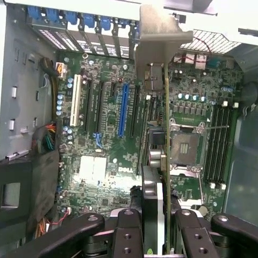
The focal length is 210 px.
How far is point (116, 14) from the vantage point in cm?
21.5

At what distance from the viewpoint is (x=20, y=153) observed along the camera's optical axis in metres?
0.274

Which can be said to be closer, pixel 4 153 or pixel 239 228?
pixel 239 228

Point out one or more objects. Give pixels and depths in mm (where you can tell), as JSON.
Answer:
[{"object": "motherboard", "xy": [96, 139], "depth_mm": 373}, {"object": "board", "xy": [131, 156], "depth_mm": 376}, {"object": "card", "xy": [159, 43]}]

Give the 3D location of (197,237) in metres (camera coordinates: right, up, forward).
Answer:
(0.028, -0.045, 0.085)

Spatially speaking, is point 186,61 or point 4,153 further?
point 186,61

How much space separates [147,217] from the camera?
117 millimetres

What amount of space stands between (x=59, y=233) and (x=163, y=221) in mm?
57

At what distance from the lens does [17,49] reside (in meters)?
0.249

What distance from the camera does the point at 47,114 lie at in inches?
14.00

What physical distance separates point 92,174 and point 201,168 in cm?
19.4

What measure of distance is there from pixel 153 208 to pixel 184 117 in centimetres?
27.6

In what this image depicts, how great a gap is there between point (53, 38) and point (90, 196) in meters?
0.262

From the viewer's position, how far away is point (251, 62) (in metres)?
0.283

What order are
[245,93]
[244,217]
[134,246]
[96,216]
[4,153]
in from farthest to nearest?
[245,93]
[244,217]
[4,153]
[96,216]
[134,246]

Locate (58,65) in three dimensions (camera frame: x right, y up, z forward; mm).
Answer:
(-111, 100, 342)

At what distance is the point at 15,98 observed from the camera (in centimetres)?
25.5

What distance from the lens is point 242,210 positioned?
321 mm
